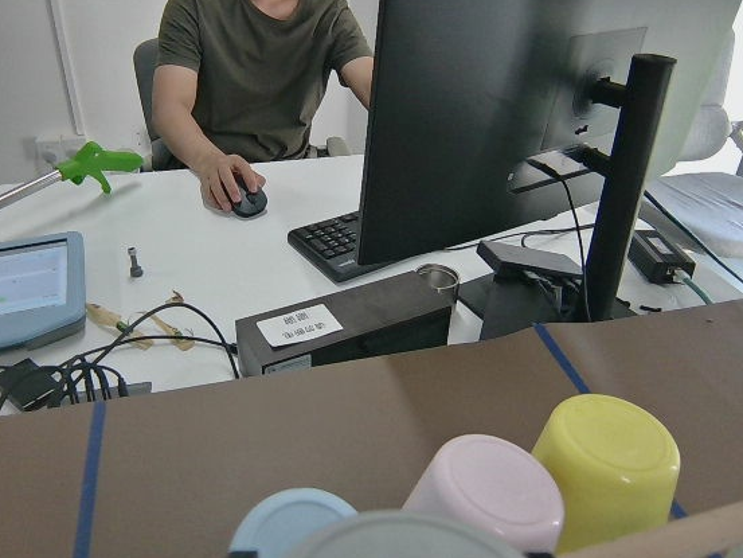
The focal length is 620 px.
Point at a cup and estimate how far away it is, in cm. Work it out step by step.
Location: (610, 457)
Endpoints: (554, 478), (676, 446)
Size in pixels = sqrt((676 - 554)^2 + (478 - 446)^2) = 126 px
Actual size ≈ 5.7 cm
Distance from the camera = focal length * actual size / size in pixels = 620 * 5.7 / 126 = 28.0 cm
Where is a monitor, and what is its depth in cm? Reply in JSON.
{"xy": [505, 16], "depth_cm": 54.9}
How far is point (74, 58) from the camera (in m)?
2.15
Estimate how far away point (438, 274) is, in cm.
79.2
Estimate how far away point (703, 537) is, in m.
0.22
